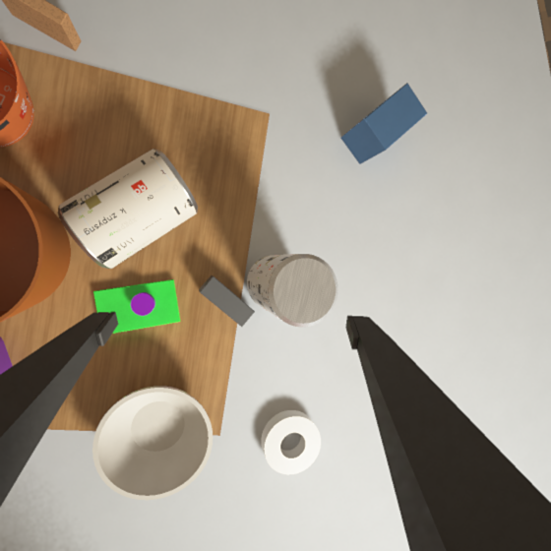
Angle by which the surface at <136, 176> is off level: 26°
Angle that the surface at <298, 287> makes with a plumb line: 90°
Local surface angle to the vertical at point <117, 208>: 89°
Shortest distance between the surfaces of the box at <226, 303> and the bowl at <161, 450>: 8.8 cm
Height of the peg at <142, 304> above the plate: 1.3 cm
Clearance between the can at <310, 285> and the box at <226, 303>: 0.8 cm
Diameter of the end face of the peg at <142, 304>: 2.4 cm
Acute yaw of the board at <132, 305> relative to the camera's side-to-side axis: 8°
